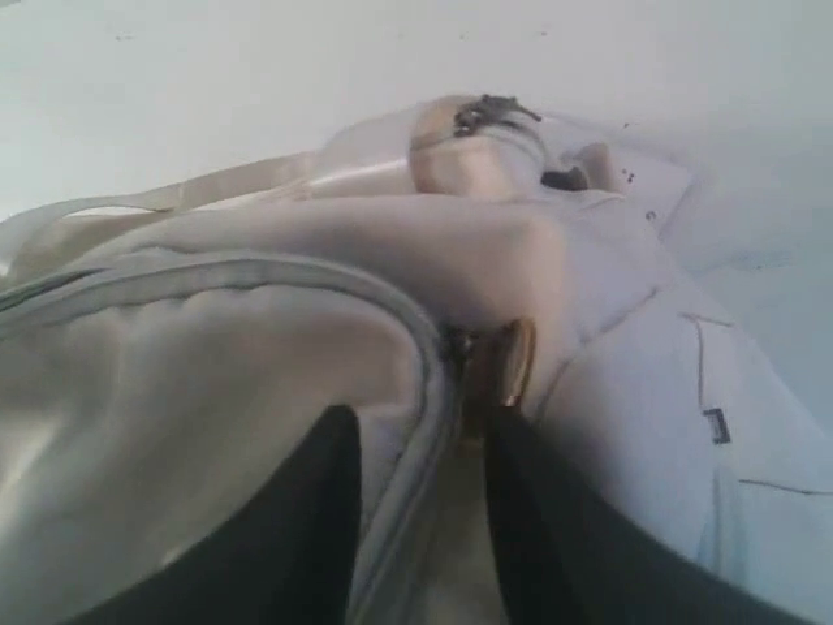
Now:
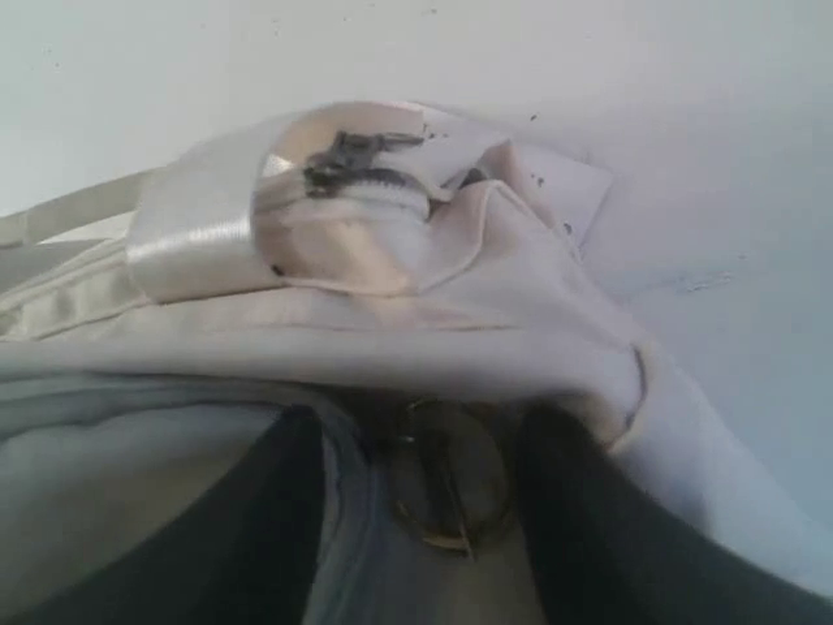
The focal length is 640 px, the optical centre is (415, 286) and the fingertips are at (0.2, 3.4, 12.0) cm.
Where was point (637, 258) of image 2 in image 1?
[711, 241]
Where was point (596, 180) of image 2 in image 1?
[679, 177]
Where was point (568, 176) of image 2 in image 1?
[654, 173]
